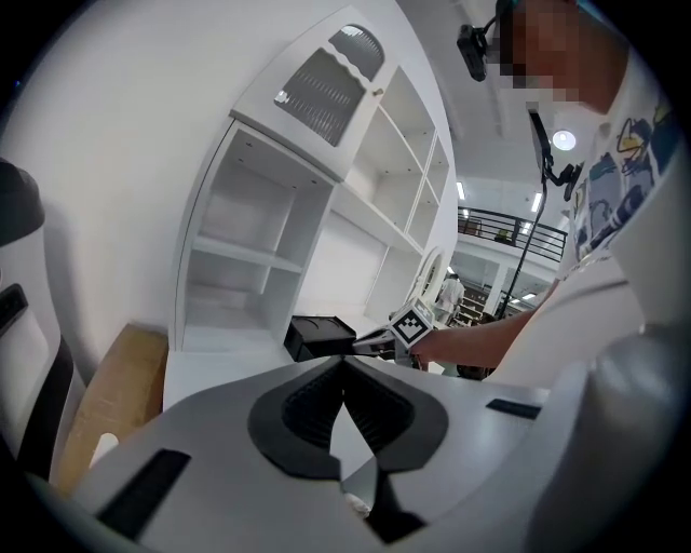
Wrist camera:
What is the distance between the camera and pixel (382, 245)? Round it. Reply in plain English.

The distance between the lens and pixel (382, 245) is 100 cm.

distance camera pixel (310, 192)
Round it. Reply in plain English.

Seen from the camera, pixel (310, 192) lies at a depth of 47 cm.

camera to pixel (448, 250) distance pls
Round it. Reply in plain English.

In camera coordinates, pixel (448, 250) has a depth of 202 cm.

